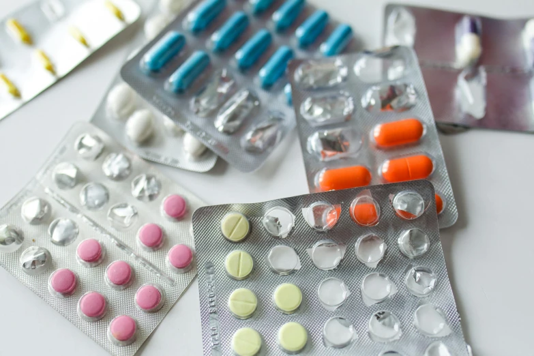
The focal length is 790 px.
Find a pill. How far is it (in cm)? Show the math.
Position in the image: (407, 168)
Edge pixels: (381, 172), (433, 165)
Span in pixels = sqrt((433 - 381)^2 + (172 - 165)^2) = 52 px
Physical span ≈ 1.6 cm
Depth = focal length * physical span / span in pixels = 790 * 1.6 / 52 = 24.3 cm
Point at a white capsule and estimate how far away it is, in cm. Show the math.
Position in the image: (121, 101)
Edge pixels: (117, 119), (125, 82)
Span in pixels = sqrt((125 - 117)^2 + (119 - 82)^2) = 38 px
Physical span ≈ 1.2 cm
Depth = focal length * physical span / span in pixels = 790 * 1.2 / 38 = 24.9 cm
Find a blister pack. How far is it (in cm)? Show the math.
Position in the image: (369, 124)
Edge pixels: (297, 60), (456, 210)
Span in pixels = sqrt((456 - 297)^2 + (210 - 60)^2) = 219 px
Physical span ≈ 7.1 cm
Depth = focal length * physical span / span in pixels = 790 * 7.1 / 219 = 25.6 cm
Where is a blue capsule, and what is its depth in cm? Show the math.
Position in the image: (188, 71)
Edge pixels: (170, 90), (206, 53)
Span in pixels = sqrt((206 - 170)^2 + (90 - 53)^2) = 52 px
Physical span ≈ 1.7 cm
Depth = focal length * physical span / span in pixels = 790 * 1.7 / 52 = 25.8 cm
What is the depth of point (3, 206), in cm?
24.6
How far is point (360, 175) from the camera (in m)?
0.248
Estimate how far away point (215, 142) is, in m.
0.257
